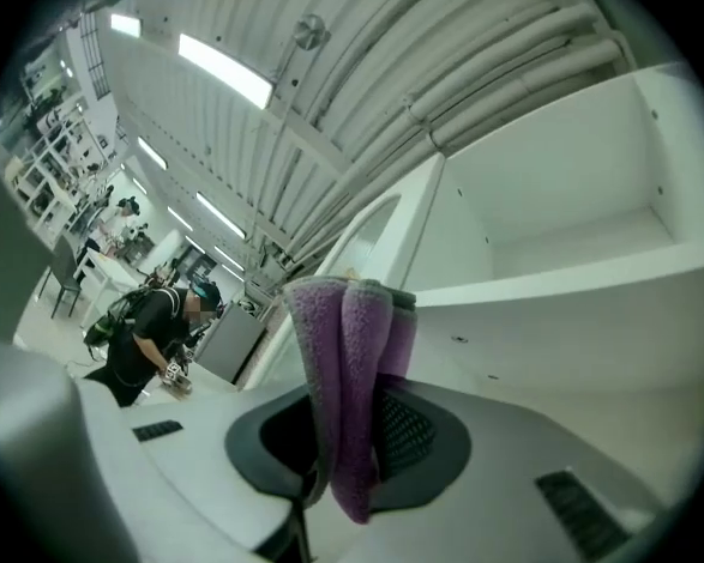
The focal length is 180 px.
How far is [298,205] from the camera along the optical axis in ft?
7.282

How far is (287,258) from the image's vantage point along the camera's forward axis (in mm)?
2823

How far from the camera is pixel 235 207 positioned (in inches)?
100.38

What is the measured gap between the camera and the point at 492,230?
32.1 cm

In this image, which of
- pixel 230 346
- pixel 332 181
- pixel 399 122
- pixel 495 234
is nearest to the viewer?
pixel 495 234

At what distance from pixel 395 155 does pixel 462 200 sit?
88.1 centimetres

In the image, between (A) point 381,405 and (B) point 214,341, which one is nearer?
(A) point 381,405

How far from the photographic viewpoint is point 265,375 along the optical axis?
0.918ft

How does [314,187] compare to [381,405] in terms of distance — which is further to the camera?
[314,187]

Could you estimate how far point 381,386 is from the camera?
0.083 metres

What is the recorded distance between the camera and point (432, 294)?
0.125 m

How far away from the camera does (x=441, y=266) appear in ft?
0.658

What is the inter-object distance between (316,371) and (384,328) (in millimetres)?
41

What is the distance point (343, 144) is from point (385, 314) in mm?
1671

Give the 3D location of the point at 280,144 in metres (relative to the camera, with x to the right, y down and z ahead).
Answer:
(-0.706, -1.365, 1.469)

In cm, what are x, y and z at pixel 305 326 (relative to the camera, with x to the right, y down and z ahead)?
(-2.2, 2.2, 8.3)

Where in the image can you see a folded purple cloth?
(346, 376)

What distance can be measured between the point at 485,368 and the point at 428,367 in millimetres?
78
